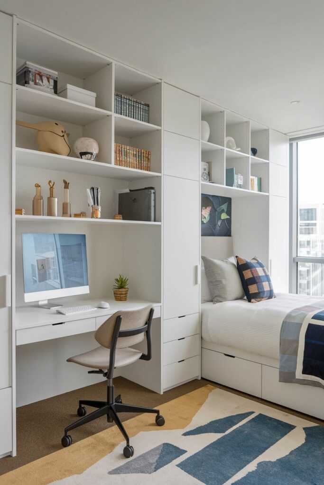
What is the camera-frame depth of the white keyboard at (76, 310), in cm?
256.6
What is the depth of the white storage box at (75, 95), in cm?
260.4
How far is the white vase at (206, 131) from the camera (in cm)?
352.5
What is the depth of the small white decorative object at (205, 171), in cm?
365.0
